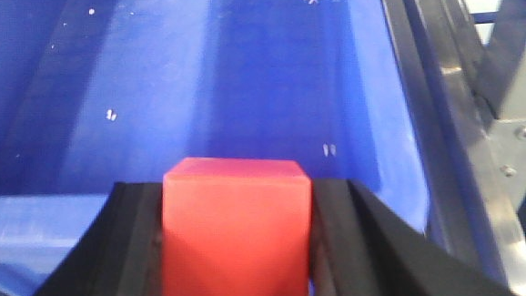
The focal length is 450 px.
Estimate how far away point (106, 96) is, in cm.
46.0
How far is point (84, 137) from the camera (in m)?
0.43
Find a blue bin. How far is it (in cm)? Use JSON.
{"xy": [136, 29], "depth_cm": 52.1}
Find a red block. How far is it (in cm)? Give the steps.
Position in the image: (236, 214)
Edge pixels: (163, 240), (308, 242)
Size in the image = sqrt((308 - 163)**2 + (242 - 240)**2) = 145 px
Physical size ~ 3.2 cm
Depth = focal length * physical size / size in the image = 450 * 3.2 / 145 = 9.9 cm
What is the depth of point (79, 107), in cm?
45.5
